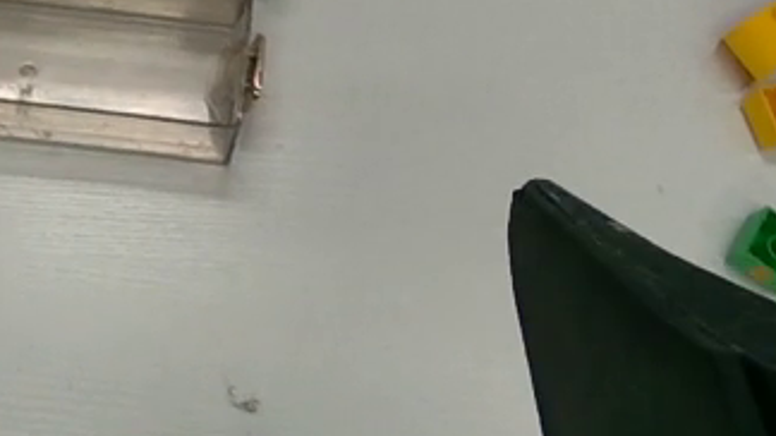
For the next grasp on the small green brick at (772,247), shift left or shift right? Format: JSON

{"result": "right"}

